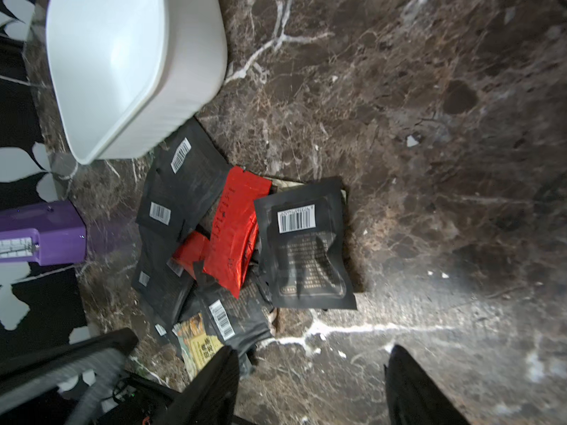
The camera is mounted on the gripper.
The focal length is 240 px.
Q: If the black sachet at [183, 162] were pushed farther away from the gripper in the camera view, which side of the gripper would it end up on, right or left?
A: left
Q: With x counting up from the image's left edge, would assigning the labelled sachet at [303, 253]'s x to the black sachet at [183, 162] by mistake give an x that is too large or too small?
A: too large
